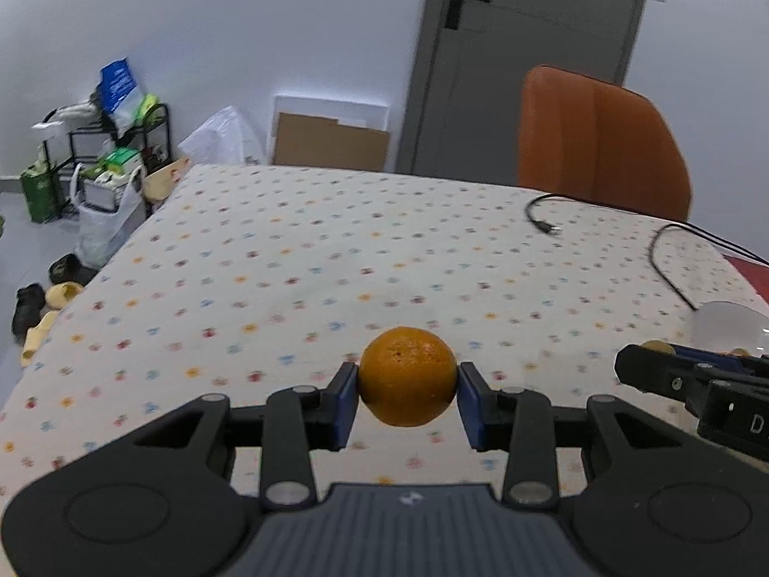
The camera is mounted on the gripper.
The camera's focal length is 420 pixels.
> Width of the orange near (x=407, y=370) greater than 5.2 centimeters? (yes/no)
no
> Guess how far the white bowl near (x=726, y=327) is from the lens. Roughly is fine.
around 28 centimeters
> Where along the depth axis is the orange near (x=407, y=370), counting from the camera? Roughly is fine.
around 13 centimeters
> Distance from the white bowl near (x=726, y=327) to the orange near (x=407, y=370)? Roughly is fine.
around 31 centimeters
